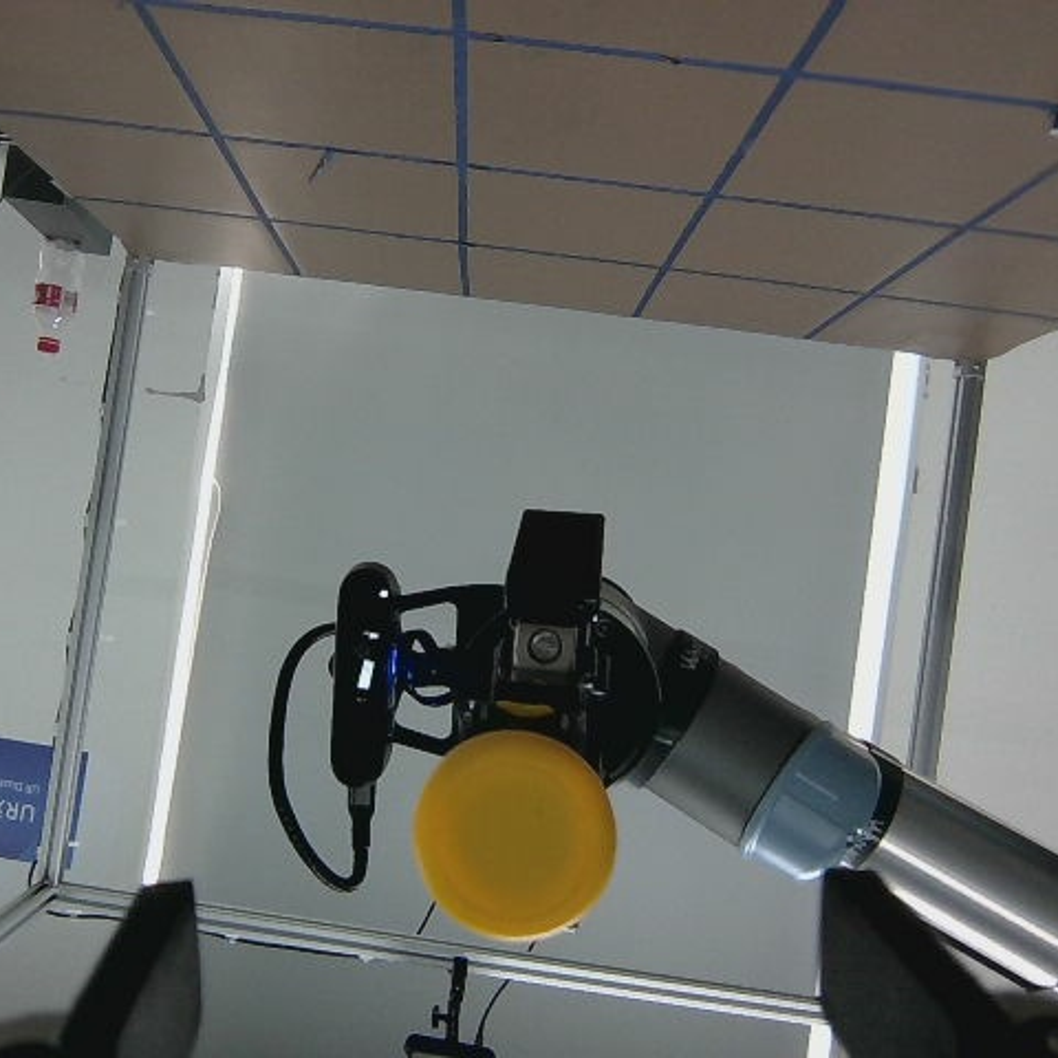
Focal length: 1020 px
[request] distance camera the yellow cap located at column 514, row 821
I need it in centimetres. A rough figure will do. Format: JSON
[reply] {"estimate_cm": 20}
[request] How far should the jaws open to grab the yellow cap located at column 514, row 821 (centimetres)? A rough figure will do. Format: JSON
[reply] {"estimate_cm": 4}
